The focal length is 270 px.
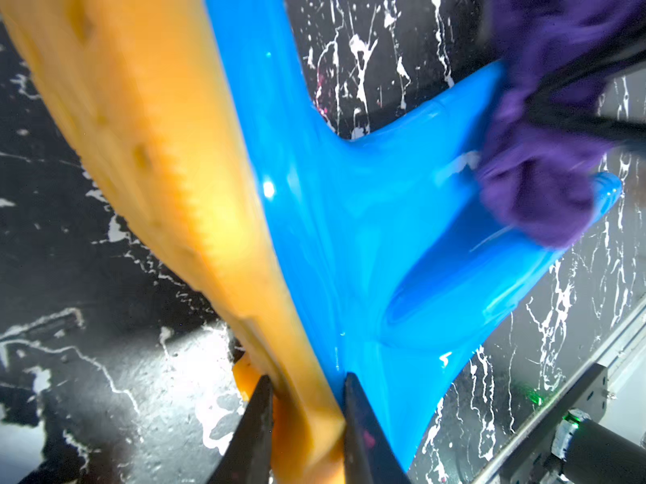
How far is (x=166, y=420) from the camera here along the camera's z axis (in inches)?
4.58

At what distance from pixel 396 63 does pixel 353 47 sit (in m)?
0.028

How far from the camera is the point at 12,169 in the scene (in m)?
0.081

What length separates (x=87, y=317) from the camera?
0.097 m

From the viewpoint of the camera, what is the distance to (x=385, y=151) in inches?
5.48

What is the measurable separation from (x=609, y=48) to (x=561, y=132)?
3.6 centimetres

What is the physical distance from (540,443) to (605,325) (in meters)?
0.165

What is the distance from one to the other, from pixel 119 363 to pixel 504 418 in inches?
12.28

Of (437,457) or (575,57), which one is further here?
(437,457)

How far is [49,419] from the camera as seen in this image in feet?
0.315

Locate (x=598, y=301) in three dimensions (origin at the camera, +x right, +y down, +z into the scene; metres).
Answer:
(0.310, 0.062, 0.325)

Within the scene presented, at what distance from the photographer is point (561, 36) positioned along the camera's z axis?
14.1cm

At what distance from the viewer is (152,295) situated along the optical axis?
0.107 meters

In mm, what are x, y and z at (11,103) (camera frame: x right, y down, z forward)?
(-99, -41, 79)

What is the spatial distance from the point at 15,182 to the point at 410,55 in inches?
7.11

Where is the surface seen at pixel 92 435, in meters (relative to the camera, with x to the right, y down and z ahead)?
(-0.092, 0.072, 0.104)

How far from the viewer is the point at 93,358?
100mm

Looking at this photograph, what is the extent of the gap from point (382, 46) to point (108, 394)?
195 mm

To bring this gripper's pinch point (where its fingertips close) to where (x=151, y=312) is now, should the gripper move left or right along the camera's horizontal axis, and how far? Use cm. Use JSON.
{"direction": "left", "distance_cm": 6.5}

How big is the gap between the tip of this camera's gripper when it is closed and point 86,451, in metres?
0.094

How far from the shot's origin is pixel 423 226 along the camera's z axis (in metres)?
0.155

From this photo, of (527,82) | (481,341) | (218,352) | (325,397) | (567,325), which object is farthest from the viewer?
(567,325)

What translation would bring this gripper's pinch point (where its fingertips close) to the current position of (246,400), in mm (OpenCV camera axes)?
(-31, 21, 31)

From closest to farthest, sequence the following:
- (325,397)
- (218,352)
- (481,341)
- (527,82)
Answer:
(325,397)
(218,352)
(527,82)
(481,341)

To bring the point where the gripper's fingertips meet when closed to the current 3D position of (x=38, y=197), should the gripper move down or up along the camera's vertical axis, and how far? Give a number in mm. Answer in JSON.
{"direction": "up", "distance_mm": 63}

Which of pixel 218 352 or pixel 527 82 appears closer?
pixel 218 352

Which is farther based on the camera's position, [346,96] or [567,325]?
[567,325]
